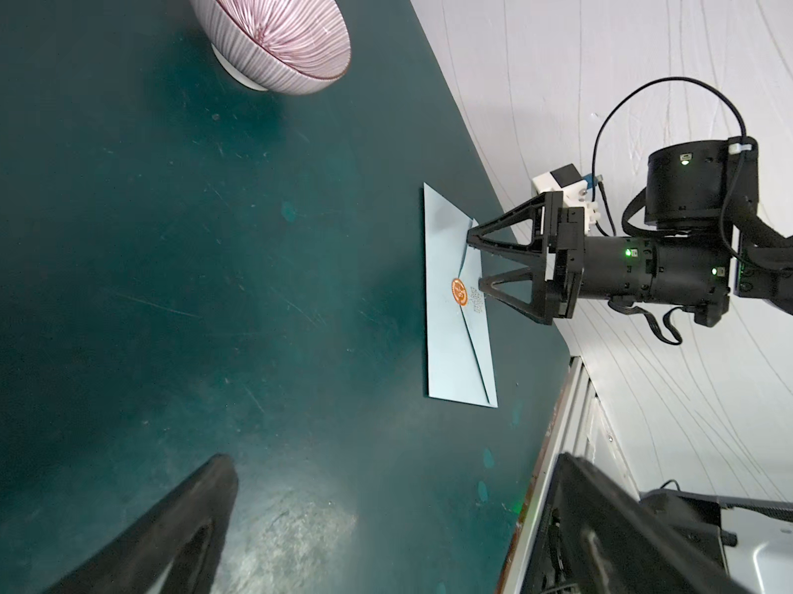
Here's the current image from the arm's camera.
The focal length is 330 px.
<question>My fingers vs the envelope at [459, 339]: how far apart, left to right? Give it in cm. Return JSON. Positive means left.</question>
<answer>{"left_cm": -6.2}</answer>
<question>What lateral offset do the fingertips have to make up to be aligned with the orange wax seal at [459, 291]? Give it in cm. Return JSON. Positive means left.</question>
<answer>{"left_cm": -6.7}</answer>
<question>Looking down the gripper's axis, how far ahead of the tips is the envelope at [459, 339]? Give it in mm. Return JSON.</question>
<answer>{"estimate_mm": 221}</answer>
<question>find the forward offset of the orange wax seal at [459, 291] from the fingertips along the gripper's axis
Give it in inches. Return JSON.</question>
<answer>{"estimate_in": 10.4}</answer>
